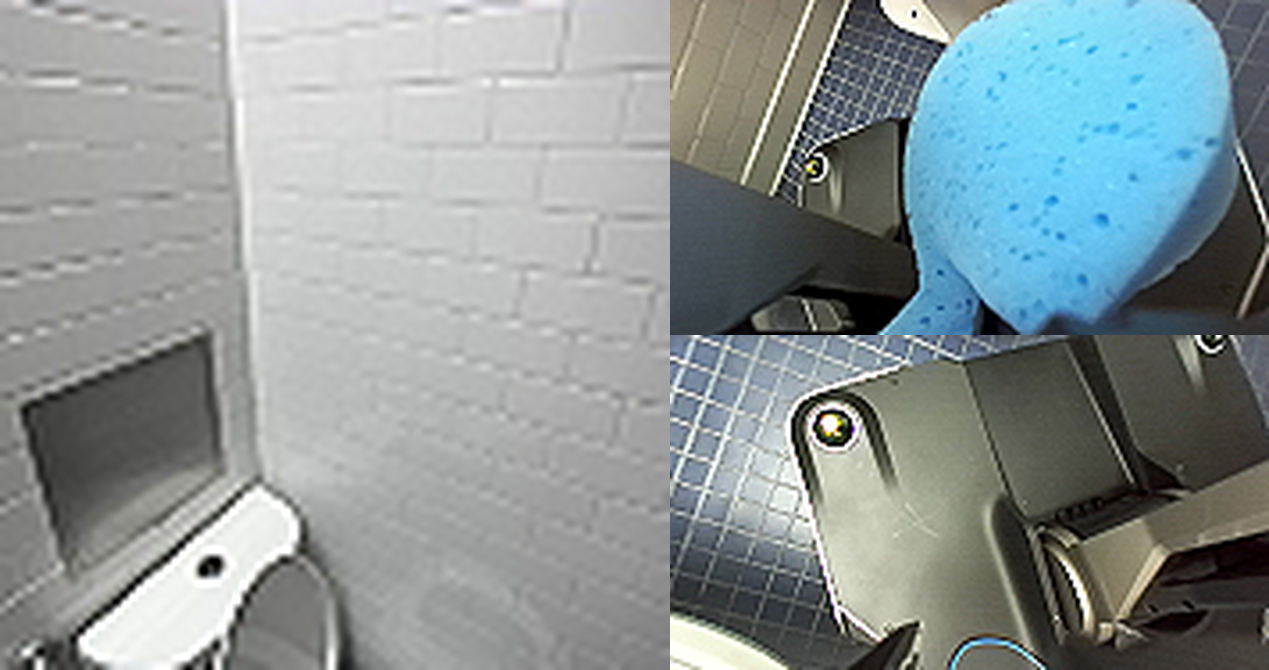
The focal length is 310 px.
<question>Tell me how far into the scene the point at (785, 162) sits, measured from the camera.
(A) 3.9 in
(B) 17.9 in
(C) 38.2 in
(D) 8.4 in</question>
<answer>C</answer>
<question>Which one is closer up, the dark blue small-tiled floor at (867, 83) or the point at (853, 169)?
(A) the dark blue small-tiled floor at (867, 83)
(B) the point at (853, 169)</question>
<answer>B</answer>
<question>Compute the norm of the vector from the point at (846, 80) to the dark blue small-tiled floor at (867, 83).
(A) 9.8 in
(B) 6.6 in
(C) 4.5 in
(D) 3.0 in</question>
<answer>D</answer>
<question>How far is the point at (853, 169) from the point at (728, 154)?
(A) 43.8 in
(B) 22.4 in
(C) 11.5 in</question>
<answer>B</answer>
